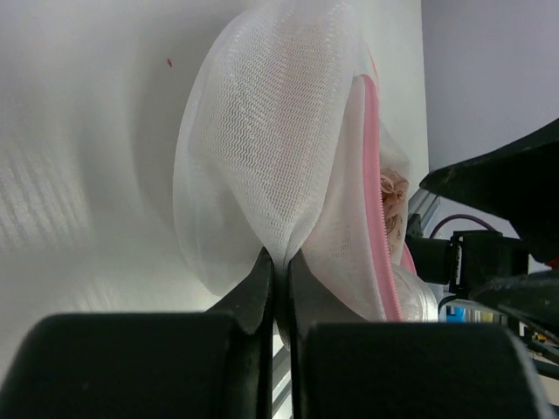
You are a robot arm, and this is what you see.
Give me the range from the camera to the laundry bag at <262, 131>. (Unit: cm) -> 12.4 cm or so.
How far is the point at <352, 168> from me, looking through this camera? (Unit: cm) -> 13.4 cm, roughly.
Depth to the point at <462, 31>, please. (Unit: cm) -> The point at <462, 31> sits about 60.3 cm away.
Of the two, the point at <166, 86> and the point at <337, 85>, which one is farther back? -> My answer is the point at <166, 86>.
What depth does the camera see the point at <36, 188> at? (Unit: cm) -> That's 12.6 cm.
Depth reading at the point at <24, 147>? (Unit: cm) -> 12.2 cm, roughly.
